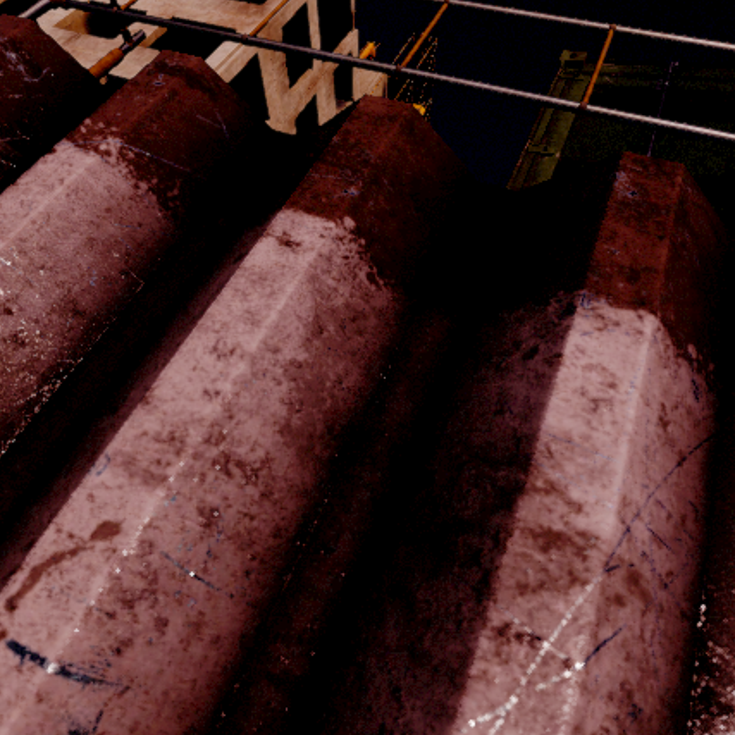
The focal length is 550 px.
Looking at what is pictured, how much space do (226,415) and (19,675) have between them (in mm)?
352

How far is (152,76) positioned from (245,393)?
823mm

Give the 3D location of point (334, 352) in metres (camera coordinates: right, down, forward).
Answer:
(-0.05, -0.03, 0.87)

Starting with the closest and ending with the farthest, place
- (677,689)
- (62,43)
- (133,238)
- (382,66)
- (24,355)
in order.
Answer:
(677,689) → (24,355) → (133,238) → (382,66) → (62,43)

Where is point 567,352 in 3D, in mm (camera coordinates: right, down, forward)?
(273, -23, 772)

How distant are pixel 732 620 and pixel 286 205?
2.85 ft

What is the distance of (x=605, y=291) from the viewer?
0.82 meters

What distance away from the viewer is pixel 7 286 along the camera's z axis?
890mm

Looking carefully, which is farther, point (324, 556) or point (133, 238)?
point (133, 238)

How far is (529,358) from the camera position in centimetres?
81

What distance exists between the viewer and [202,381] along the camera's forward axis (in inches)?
29.7

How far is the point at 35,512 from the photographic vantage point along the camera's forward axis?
28.9 inches

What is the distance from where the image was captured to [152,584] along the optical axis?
0.65 metres

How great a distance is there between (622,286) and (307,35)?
2612cm

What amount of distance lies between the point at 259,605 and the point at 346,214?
0.61m

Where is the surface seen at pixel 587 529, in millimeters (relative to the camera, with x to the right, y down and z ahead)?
(249, 183, 651)

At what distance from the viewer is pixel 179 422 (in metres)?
0.72

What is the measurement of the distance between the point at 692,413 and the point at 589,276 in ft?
0.80

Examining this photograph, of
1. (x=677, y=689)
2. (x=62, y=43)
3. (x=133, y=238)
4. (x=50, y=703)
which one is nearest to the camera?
(x=50, y=703)

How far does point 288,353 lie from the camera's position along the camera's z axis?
815 millimetres

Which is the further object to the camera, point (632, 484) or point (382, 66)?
point (382, 66)

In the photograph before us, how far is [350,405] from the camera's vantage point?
2.85 ft

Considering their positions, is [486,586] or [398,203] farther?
[398,203]
